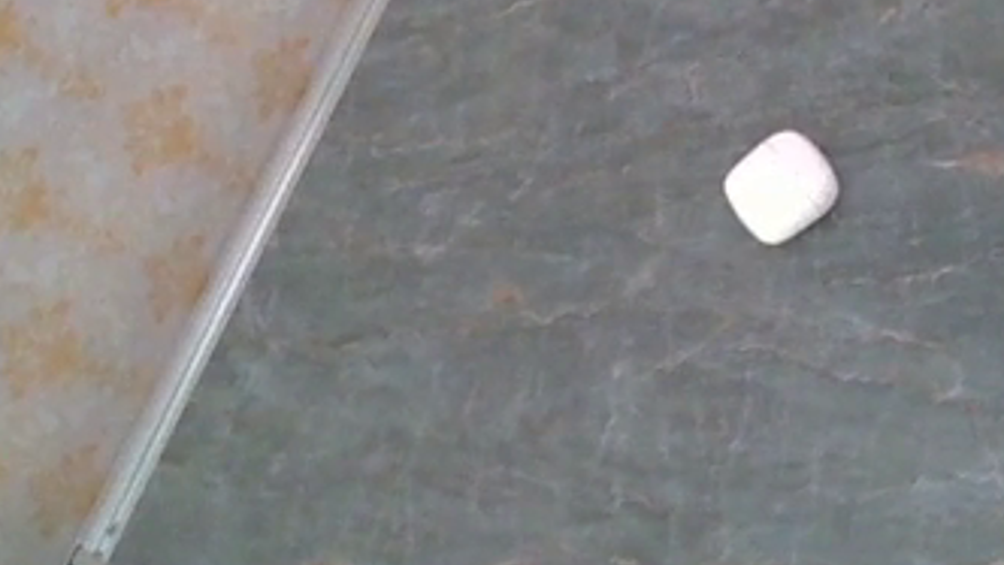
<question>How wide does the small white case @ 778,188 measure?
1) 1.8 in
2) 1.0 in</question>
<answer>1</answer>
